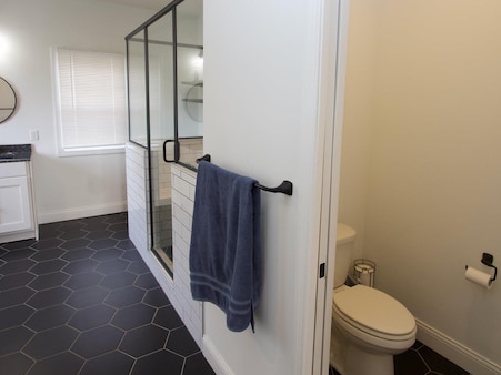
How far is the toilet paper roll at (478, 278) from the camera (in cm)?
164.0
